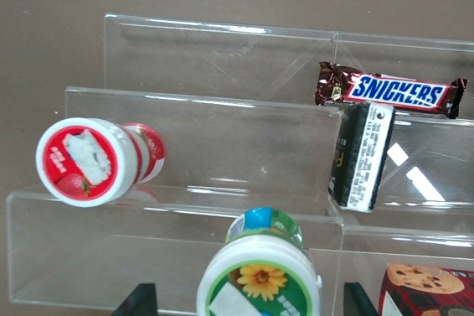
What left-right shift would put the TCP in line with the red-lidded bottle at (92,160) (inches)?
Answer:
Roughly 3.9 inches left.
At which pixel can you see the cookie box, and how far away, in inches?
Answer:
(456,307), 6.7 inches
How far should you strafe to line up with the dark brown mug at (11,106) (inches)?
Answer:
I don't see any dark brown mug in this image.
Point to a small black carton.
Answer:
(363,156)
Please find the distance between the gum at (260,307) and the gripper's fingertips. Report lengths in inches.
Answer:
I'd put it at 0.7 inches.
